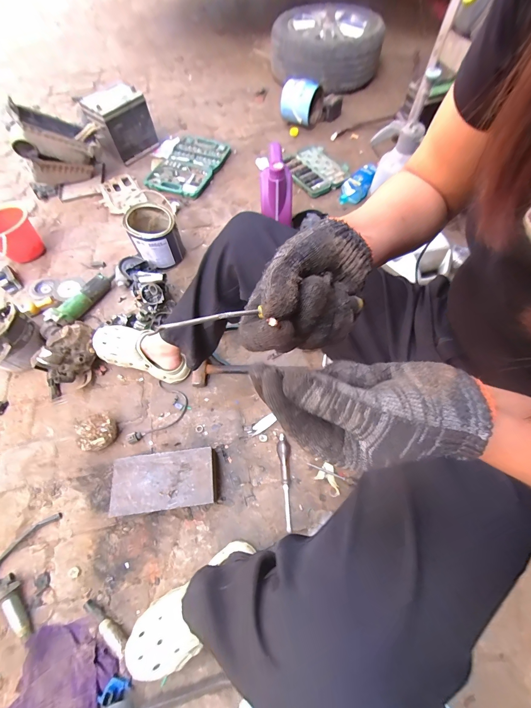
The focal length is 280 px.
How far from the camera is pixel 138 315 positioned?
2.599 ft

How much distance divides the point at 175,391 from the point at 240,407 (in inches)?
7.41

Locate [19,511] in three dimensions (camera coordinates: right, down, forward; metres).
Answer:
(-0.564, 0.361, 0.632)

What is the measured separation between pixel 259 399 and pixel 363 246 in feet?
1.878

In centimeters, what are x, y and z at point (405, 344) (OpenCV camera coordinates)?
(24.4, -1.7, 48.2)

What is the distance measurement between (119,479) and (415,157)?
2.502 ft

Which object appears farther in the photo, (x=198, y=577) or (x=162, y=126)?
(x=162, y=126)

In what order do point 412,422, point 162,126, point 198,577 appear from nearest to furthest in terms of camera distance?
point 412,422, point 198,577, point 162,126

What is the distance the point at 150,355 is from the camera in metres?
0.712

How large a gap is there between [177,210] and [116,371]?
661 mm

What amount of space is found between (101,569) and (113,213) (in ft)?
3.616

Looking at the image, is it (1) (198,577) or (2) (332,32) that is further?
(2) (332,32)

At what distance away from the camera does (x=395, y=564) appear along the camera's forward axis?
0.231m

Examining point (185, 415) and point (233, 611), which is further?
point (185, 415)

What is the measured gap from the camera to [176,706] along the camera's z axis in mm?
488

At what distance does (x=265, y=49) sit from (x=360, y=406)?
2194mm

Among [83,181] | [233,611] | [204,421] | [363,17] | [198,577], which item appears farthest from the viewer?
[363,17]

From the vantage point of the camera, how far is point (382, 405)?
0.163 m

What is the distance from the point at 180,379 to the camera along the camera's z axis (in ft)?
2.496

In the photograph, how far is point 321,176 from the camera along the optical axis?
1156 millimetres

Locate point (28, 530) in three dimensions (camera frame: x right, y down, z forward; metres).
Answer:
(-0.529, 0.393, 0.615)

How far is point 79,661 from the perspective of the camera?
1.669 ft

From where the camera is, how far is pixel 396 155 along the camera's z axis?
931 mm
